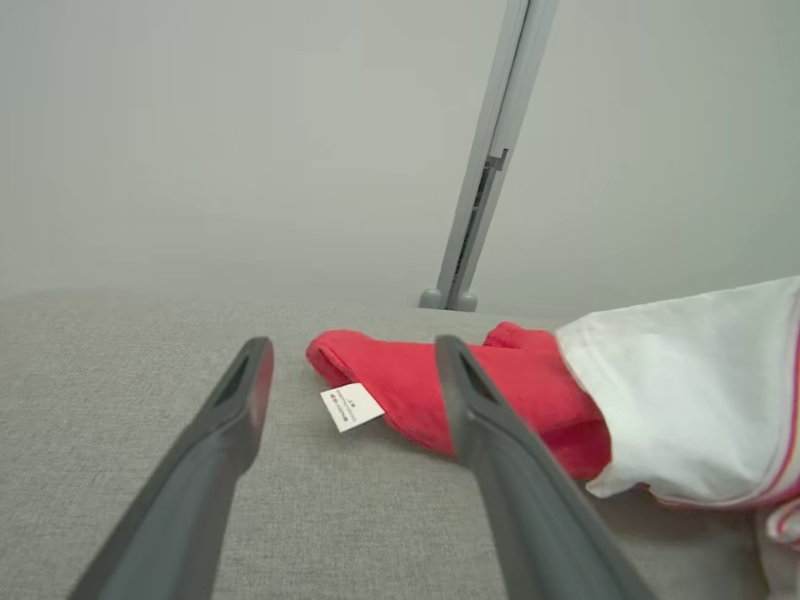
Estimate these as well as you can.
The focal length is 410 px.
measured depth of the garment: 7.6 inches
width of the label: 1.1 inches
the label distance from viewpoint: 9.5 inches
